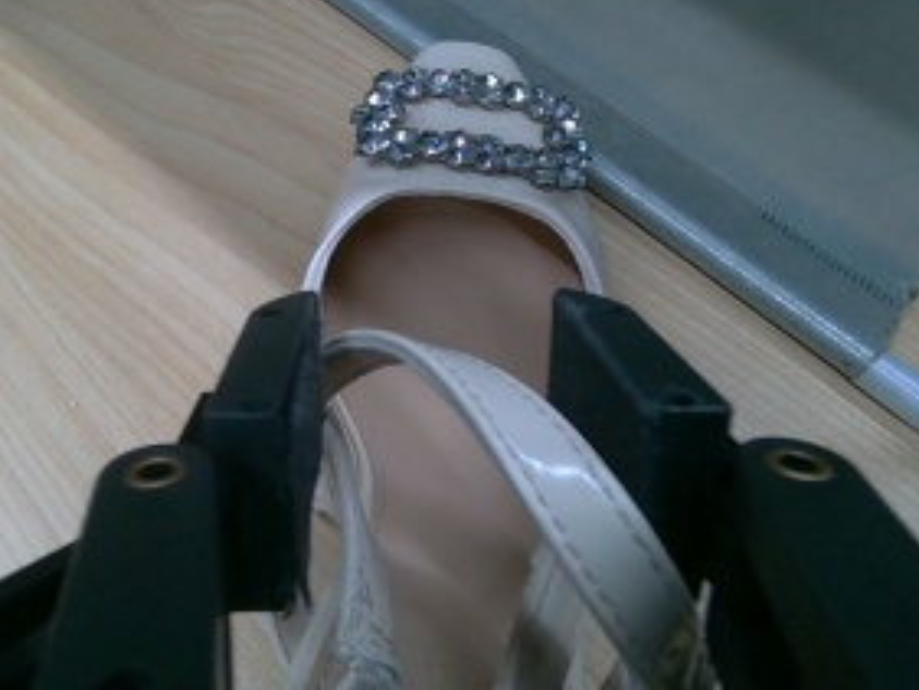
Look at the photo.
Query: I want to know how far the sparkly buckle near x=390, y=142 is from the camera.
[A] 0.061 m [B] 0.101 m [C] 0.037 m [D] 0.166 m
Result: D
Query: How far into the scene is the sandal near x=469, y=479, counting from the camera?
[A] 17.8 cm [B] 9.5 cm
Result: A
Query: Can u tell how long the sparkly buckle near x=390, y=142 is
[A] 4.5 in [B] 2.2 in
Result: B
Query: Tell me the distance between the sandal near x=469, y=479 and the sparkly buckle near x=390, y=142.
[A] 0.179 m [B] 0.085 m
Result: B
